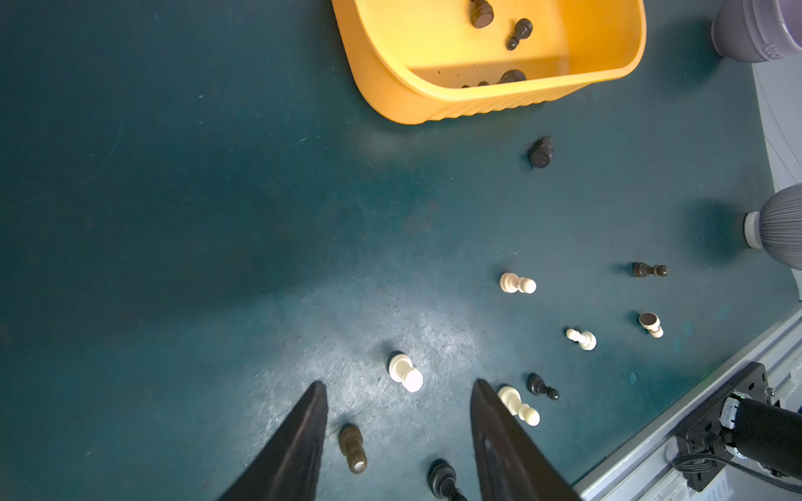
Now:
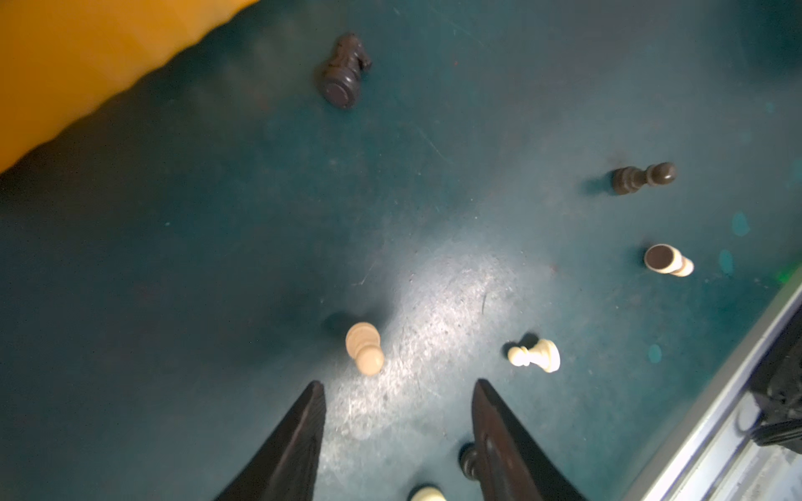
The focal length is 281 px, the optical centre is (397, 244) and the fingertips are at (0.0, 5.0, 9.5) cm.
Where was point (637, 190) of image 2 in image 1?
[646, 276]
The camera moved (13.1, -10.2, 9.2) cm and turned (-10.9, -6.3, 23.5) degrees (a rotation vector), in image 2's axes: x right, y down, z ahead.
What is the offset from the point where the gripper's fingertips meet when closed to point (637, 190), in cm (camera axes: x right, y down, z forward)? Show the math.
Same point in image 1: (646, 276)
Lens distortion: small, but non-square pixels can throw off triangulation
Estimated depth ≈ 16.3 cm
Right of the camera ≈ 14.0 cm
Down from the camera ≈ -2.9 cm
From the fingertips = (right, down, depth) - fingertips = (14.0, -2.9, 16.3) - (0.0, 5.0, 9.5) = (14.0, -7.9, 6.8) cm
Between the fingers? no
